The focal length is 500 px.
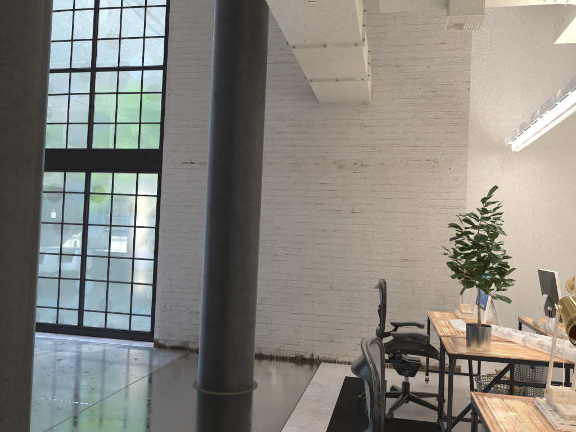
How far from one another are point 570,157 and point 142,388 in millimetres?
4892

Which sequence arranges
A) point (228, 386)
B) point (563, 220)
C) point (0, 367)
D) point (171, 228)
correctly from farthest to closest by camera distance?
point (171, 228), point (563, 220), point (228, 386), point (0, 367)

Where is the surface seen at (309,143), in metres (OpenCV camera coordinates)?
(0.25, -0.95, 5.85)

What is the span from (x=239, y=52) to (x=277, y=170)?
1667mm

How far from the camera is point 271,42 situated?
5989 millimetres

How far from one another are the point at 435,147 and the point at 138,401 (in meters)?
3.97

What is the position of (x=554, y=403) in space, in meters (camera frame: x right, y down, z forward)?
(1.10, 0.75, 2.07)

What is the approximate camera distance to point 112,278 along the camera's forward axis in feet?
21.9

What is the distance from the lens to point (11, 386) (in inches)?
66.5

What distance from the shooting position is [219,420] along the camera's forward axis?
3.83 m

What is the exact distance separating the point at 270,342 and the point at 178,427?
2295 mm

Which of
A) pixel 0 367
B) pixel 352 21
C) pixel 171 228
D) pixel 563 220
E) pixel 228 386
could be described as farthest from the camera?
pixel 171 228

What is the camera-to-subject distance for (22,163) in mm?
1701

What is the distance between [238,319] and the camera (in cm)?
454

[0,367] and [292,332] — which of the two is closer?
[0,367]

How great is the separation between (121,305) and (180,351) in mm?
1207

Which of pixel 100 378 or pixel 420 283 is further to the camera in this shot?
pixel 420 283

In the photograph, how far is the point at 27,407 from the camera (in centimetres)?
179

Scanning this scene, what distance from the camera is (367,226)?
18.6 ft

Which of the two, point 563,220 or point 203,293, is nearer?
point 203,293

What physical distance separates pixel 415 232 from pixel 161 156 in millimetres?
3355

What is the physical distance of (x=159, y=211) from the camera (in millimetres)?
6489

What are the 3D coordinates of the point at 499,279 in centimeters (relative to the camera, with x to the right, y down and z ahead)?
(135, 36, 319)
